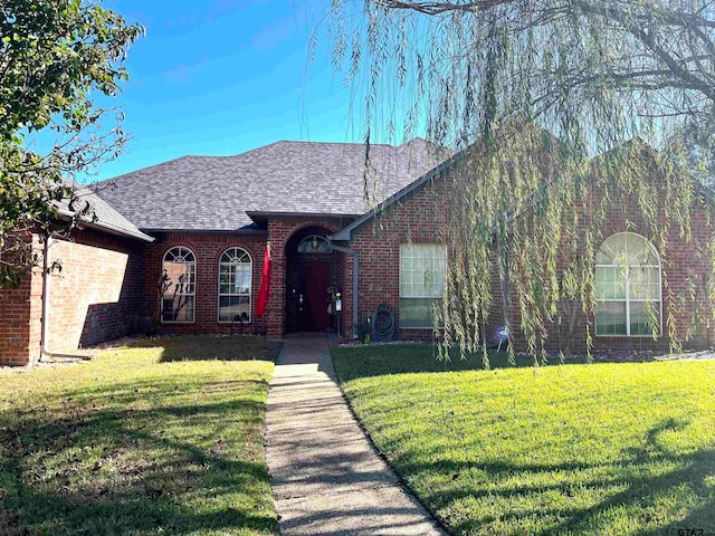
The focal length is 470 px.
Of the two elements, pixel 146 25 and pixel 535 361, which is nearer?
pixel 535 361

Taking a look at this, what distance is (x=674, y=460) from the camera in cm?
407

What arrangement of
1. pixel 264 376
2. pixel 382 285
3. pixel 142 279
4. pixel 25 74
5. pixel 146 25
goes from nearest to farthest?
pixel 25 74 → pixel 146 25 → pixel 264 376 → pixel 382 285 → pixel 142 279

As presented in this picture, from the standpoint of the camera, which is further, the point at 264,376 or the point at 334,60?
the point at 264,376

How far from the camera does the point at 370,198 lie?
4.31 meters

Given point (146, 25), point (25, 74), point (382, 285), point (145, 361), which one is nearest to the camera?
point (25, 74)

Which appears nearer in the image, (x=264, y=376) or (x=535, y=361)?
(x=535, y=361)

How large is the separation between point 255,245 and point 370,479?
1124 centimetres

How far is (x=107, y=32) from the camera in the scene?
5605mm

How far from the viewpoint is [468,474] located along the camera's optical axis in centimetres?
390

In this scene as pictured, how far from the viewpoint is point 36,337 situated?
355 inches

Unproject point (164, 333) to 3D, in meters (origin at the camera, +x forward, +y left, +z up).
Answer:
(14.22, 5.82, -1.97)

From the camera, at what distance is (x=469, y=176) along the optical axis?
12.2 feet

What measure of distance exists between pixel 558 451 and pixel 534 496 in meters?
1.02

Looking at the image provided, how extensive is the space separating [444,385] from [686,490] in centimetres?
369

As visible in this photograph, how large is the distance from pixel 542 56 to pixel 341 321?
11.5 m

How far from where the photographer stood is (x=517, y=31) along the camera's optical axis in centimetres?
348

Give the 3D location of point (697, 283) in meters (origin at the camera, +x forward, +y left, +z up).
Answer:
(3.69, -2.66, -0.12)

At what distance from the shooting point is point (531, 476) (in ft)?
12.6

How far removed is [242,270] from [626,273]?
39.2ft

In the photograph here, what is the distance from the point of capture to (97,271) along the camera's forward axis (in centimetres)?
1141

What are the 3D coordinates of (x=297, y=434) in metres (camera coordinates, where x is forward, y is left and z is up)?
(5.16, 0.65, -1.83)

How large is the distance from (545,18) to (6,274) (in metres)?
5.96
